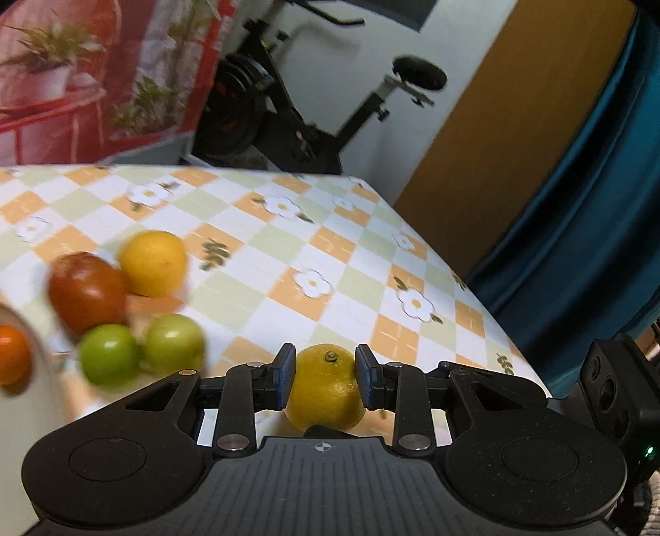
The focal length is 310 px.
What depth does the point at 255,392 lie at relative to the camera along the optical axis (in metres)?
0.100

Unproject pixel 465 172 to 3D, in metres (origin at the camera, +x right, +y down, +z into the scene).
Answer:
(0.382, -0.288, 0.737)

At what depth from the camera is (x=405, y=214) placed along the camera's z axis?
0.867m

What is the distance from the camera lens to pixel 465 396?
0.078m

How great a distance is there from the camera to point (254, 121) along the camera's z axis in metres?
1.136

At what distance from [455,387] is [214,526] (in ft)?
0.253

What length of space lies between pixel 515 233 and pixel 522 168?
18.8 centimetres

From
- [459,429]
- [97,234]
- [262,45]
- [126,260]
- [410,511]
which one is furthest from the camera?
[262,45]

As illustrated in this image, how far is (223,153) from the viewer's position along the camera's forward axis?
1254 millimetres

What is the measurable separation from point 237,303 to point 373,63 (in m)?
1.307

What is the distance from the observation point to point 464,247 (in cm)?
84.4

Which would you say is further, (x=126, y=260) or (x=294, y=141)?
(x=294, y=141)

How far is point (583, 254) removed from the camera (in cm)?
46.5

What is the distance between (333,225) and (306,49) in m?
1.230

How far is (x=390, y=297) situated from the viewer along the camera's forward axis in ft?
1.185

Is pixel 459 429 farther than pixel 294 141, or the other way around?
pixel 294 141

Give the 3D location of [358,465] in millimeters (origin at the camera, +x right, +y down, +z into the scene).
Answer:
(7, 37, 53)

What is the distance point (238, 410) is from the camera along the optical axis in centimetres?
7.4

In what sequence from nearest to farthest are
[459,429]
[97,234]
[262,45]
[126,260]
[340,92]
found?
[459,429]
[126,260]
[97,234]
[262,45]
[340,92]

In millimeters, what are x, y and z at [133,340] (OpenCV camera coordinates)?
(-117, 38, 161)

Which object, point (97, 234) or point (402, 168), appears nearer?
point (97, 234)

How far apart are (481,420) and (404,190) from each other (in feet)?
2.781

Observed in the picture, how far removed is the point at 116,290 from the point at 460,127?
2.691ft
